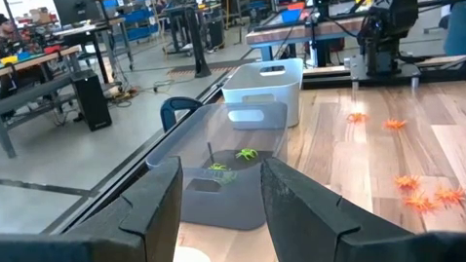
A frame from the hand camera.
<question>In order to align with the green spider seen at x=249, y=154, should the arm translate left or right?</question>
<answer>Right</answer>
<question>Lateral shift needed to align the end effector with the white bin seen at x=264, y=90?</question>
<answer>Right: 10.5 cm</answer>
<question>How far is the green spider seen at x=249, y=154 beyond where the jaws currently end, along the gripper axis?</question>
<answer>Roughly 34.2 cm</answer>
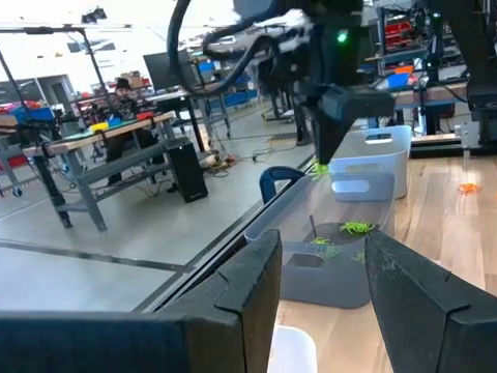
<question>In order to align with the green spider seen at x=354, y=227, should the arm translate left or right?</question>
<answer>Right</answer>
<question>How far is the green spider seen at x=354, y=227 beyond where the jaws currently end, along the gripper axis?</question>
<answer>Roughly 34.1 cm</answer>
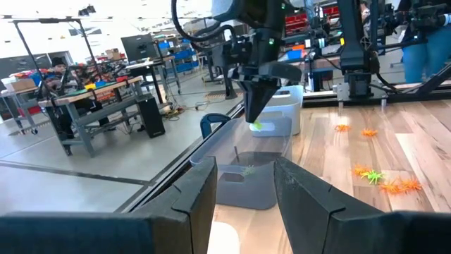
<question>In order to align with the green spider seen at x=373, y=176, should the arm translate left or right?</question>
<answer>Right</answer>
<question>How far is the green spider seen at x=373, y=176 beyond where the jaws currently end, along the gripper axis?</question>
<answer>Roughly 22.3 cm</answer>
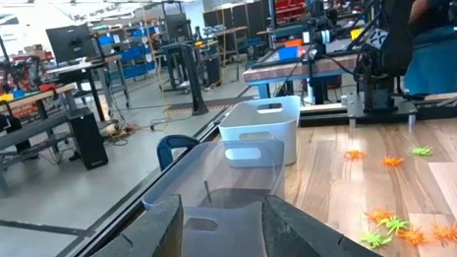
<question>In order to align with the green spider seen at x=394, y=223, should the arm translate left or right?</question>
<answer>Right</answer>
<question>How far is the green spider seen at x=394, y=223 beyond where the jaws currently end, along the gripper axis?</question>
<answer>Roughly 22.3 cm</answer>
